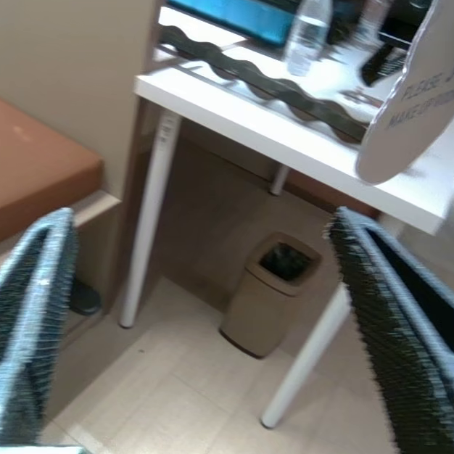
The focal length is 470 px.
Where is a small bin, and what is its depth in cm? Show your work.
Location: (271, 291)
Edge pixels: (242, 349), (294, 238)
Size in the image = √((294 - 242)² + (349 - 238)²) = 123 px
Real size ≈ 35.0 cm
Depth = focal length · real size / size in the image = 470 · 35.0 / 123 = 133.7 cm
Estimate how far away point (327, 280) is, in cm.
170.7
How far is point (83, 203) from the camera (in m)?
1.037
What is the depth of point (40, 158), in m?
0.980
